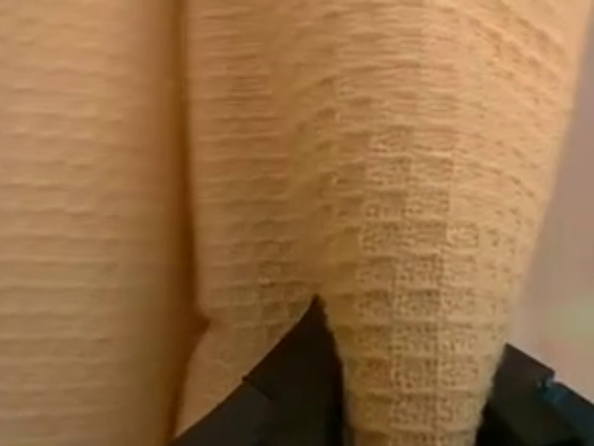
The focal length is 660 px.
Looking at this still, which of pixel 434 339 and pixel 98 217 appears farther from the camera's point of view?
pixel 98 217

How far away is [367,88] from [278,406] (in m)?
0.042

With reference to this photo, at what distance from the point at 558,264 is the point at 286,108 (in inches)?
6.60

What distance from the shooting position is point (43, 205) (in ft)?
0.327

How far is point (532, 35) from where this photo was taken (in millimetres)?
91

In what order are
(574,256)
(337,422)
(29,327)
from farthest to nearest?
(574,256)
(29,327)
(337,422)

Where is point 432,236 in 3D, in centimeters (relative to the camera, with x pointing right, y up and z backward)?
(1.7, -0.2, -8.0)

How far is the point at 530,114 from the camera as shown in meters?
0.090

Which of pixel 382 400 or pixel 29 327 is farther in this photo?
pixel 29 327

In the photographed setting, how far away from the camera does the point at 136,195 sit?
0.111m

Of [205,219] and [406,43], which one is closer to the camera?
[406,43]

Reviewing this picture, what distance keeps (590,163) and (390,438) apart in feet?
0.690

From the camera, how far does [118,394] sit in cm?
10.9

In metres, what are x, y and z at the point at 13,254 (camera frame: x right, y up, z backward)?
(-0.041, -0.005, -0.097)

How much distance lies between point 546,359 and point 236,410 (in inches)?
7.31

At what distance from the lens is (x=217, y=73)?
11.1cm

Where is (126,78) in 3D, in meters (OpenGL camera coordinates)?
(-0.028, 0.024, -0.109)

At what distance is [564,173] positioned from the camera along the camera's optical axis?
23.5 centimetres

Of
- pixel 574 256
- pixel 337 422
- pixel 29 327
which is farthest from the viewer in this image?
pixel 574 256

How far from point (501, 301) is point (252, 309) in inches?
1.71

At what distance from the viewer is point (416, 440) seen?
75 mm

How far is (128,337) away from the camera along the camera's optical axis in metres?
0.110
